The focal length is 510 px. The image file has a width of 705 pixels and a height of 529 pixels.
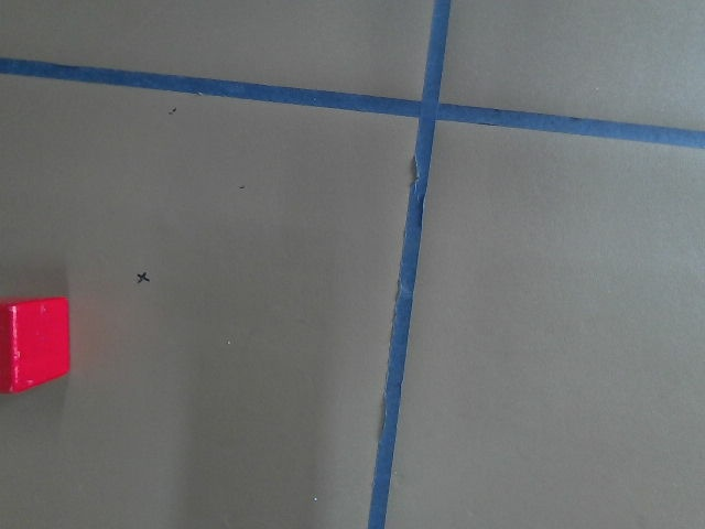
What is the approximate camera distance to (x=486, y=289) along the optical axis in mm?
318

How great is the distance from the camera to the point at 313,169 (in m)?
0.320

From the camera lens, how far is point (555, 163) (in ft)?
1.030

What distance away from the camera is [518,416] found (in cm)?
31.9

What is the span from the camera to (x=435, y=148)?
1.040ft

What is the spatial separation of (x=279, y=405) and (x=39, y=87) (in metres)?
0.256

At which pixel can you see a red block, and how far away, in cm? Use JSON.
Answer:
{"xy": [34, 345], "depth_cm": 29.4}

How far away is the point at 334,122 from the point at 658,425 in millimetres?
276

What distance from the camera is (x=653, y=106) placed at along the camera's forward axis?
12.23 inches

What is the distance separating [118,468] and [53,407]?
58mm

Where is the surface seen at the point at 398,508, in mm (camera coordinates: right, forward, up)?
(28, 323, -156)

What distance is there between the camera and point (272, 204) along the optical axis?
322 millimetres

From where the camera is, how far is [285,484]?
326mm

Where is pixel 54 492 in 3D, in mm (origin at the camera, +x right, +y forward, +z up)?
(-196, 332, -150)

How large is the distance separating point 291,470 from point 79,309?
171 millimetres
